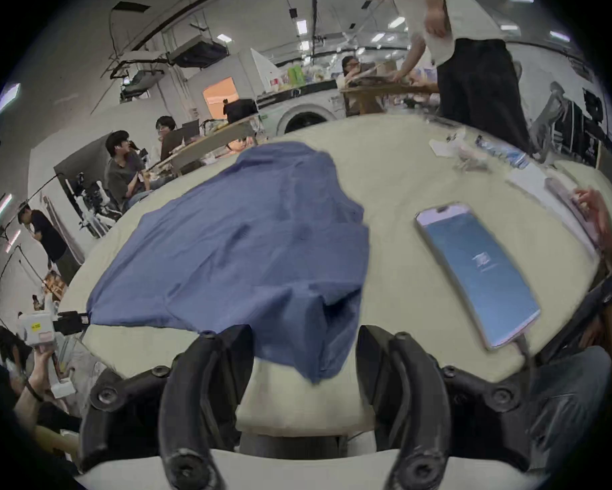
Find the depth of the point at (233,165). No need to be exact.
about 468 millimeters
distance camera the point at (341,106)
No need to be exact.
about 1072 millimeters
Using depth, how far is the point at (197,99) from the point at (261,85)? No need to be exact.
about 2148 millimeters
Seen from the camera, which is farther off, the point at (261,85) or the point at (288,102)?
the point at (261,85)
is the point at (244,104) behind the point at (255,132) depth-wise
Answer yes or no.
no
